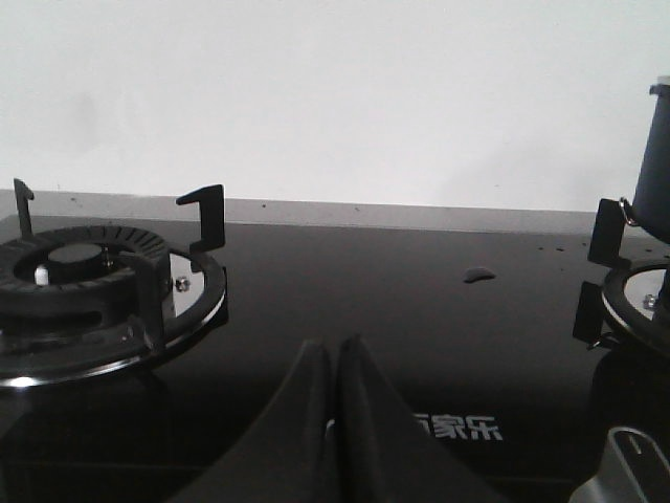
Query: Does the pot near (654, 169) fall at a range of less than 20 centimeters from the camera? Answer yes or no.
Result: No.
